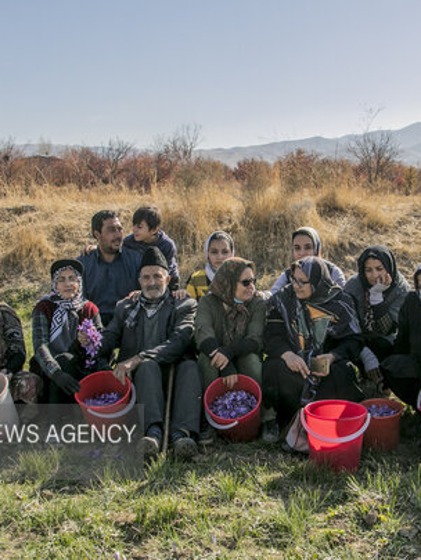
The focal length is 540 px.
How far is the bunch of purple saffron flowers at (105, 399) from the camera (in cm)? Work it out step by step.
Edges: (84, 403), (122, 396)
True span ~ 29.0 cm
Span in pixels = sqrt((122 - 84)**2 + (403 - 396)**2) = 39 px
Distance from the camera = focal length * true span / span in pixels = 540 * 29.0 / 39 = 401.5 cm
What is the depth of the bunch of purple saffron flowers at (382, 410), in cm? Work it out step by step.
Edges: (367, 410), (398, 411)
True span ~ 21.1 cm
Span in pixels = sqrt((398 - 367)**2 + (411 - 410)**2) = 31 px
Distance from the camera = focal length * true span / span in pixels = 540 * 21.1 / 31 = 367.5 cm
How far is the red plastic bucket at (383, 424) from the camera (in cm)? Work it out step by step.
Edges: (383, 398), (383, 451)
True span ~ 35.2 cm
Span in pixels = 451 - 398 = 53 px
Distance from the camera = focal length * true span / span in pixels = 540 * 35.2 / 53 = 358.6 cm
